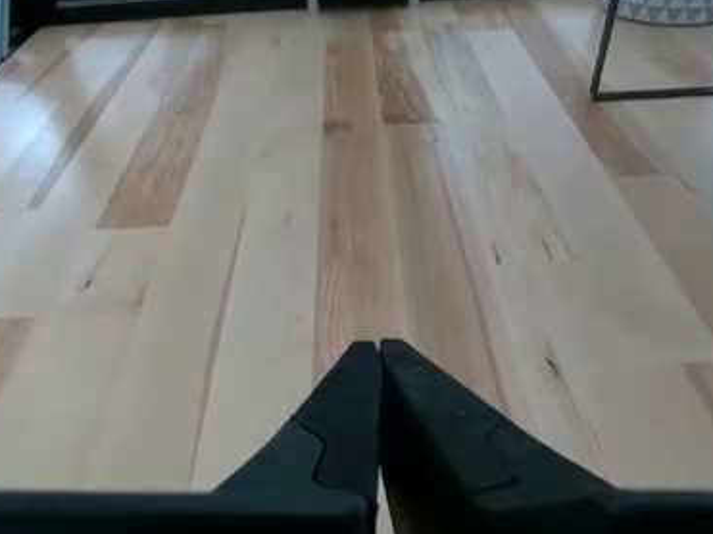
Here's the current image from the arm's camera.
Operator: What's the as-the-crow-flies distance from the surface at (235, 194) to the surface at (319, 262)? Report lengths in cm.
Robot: 8.8 cm
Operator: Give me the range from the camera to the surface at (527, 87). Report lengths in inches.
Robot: 19.3 in
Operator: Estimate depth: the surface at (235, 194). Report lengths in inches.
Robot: 15.1 in
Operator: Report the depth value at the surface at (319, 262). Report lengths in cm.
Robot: 33.0 cm
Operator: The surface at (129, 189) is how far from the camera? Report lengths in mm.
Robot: 394 mm
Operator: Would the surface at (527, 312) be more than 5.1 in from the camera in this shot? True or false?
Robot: true
